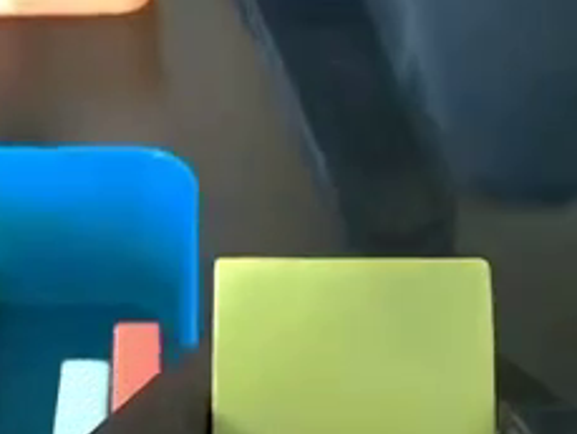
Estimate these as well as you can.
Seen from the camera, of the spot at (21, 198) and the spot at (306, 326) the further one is the spot at (21, 198).
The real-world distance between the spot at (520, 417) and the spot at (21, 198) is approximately 21.4cm.
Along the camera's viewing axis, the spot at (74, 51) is 41.1cm out.
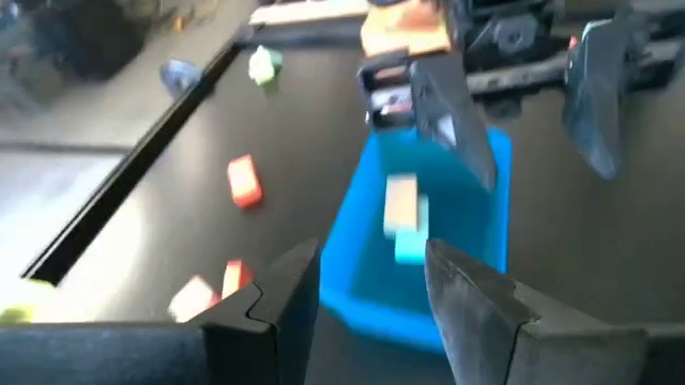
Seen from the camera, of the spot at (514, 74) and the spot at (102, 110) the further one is the spot at (102, 110).
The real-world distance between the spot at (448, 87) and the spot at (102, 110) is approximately 308.5cm.
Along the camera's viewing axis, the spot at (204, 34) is 312.8cm out.
